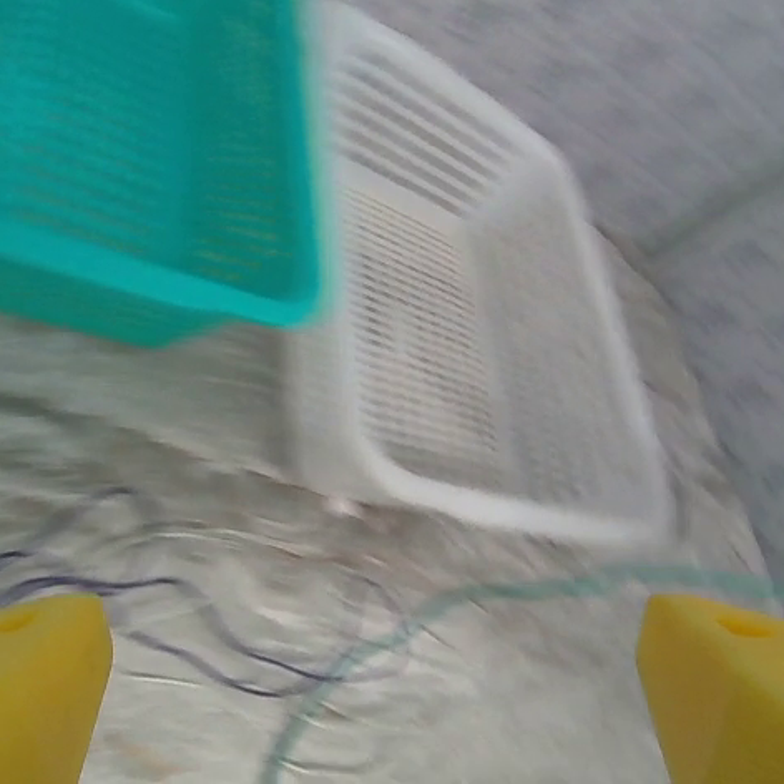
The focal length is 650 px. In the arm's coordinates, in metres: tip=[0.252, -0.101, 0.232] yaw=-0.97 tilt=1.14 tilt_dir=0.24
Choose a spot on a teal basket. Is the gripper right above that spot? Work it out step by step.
Teal basket: at (68, 156)
Going straight down, the gripper lands at: (10, 733)
Gap right in the image: about -0.052 m (as if seen from straight overhead; perspective puts the point's pixel right of the landing spot)
Gap up in the image: about 0.285 m
Image right, in the arm's axes = (cos(yaw), sin(yaw)) = (cos(-0.97), sin(-0.97)) = (0.565, -0.825)
Image up, in the arm's axes = (-sin(yaw), cos(yaw)) = (0.825, 0.565)
Move = gap right * image right + gap up * image up = -0.052 * (0.565, -0.825) + 0.285 * (0.825, 0.565) = (0.206, 0.204) m
Goal = tip + move = (0.252, -0.101) + (0.206, 0.204) = (0.458, 0.103) m
Length of the move = sqrt(0.206^2 + 0.204^2) = 0.290 m
Lined up (within 0.02 m)? 0.290 >= 0.02, so no
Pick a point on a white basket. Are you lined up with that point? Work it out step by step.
White basket: at (464, 386)
Going straight down, the gripper lands at: (10, 733)
Gap right in the image: about 0.254 m
Gap up in the image: about 0.252 m
Image right, in the arm's axes = (cos(yaw), sin(yaw)) = (cos(-0.97), sin(-0.97)) = (0.565, -0.825)
Image up, in the arm's axes = (-sin(yaw), cos(yaw)) = (0.825, 0.565)
Move = gap right * image right + gap up * image up = 0.254 * (0.565, -0.825) + 0.252 * (0.825, 0.565) = (0.351, -0.067) m
Goal = tip + move = (0.252, -0.101) + (0.351, -0.067) = (0.603, -0.168) m
Length of the move = sqrt(0.351^2 + (-0.067)^2) = 0.357 m
Lined up (within 0.02 m)? 0.357 >= 0.02, so no
